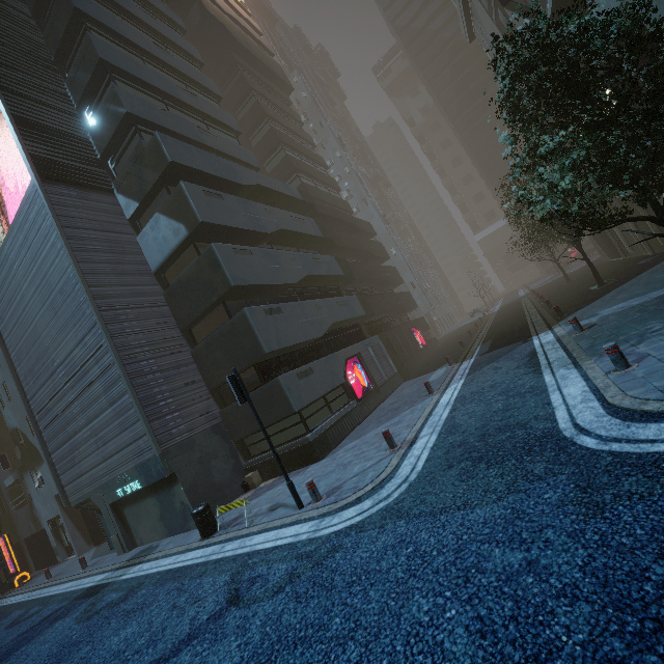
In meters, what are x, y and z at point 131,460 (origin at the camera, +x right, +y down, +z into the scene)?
(-7.82, 4.99, 12.94)

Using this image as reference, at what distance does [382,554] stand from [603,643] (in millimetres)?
2920

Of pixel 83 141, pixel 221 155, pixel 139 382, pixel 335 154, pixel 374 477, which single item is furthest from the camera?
pixel 335 154

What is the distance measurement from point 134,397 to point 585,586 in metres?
13.1

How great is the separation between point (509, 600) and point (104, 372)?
14454mm

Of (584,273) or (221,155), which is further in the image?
(584,273)

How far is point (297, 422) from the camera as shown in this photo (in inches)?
516

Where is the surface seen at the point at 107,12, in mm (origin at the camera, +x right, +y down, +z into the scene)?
(-11544, -16396, 17062)

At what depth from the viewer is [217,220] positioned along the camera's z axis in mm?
14258

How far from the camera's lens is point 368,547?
17.3 ft

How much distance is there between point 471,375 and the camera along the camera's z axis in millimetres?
13484

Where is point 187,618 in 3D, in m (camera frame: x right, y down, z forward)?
(-2.63, 5.22, 6.04)

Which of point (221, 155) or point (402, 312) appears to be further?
point (402, 312)

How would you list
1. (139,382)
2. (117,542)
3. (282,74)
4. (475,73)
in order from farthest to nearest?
(475,73)
(282,74)
(117,542)
(139,382)

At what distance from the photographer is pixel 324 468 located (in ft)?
36.1

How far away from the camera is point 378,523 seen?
5.84 meters

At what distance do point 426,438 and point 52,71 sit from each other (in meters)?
23.9

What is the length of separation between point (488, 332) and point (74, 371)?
81.1ft

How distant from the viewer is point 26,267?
583 inches

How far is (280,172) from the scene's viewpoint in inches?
1176

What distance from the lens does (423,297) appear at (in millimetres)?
49594

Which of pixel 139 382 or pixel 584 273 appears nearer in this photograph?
pixel 139 382

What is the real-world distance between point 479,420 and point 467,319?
5371 centimetres
